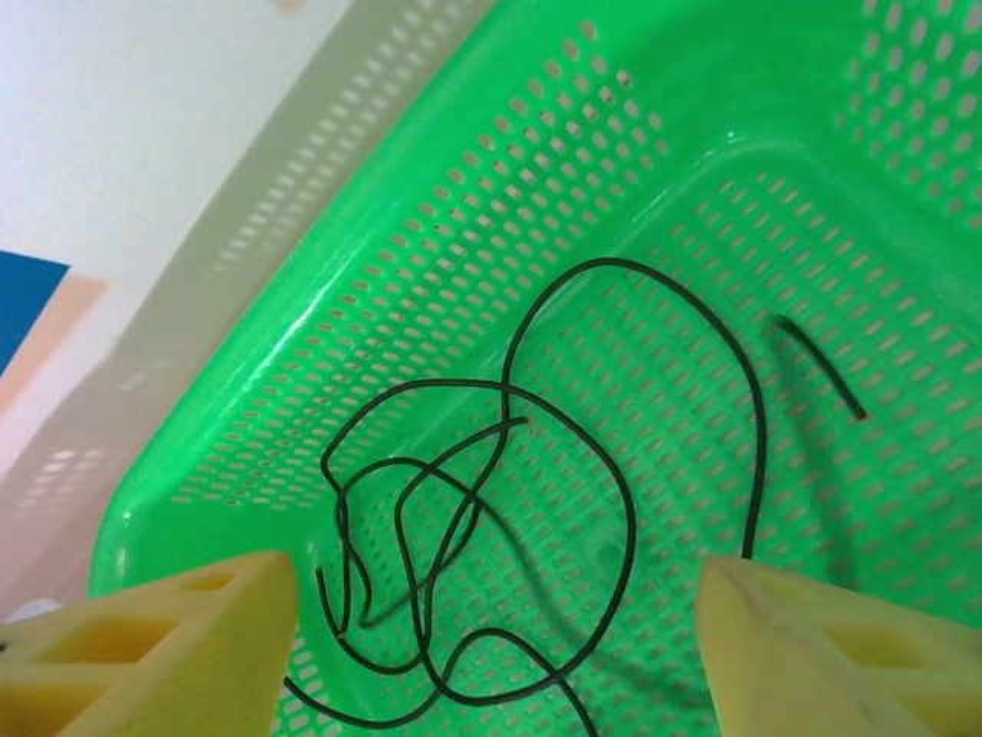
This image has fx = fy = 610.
so is the green basket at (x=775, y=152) left of the tool tip or what
=> No
Teleop check — nudging the hand 30 centimetres forward, would it still be short of the green basket?
=> No
how far up or down should you move the gripper, in its own frame, to line up on the green basket? In centimeters, please.
=> 4.5 centimetres up relative to the gripper axis.
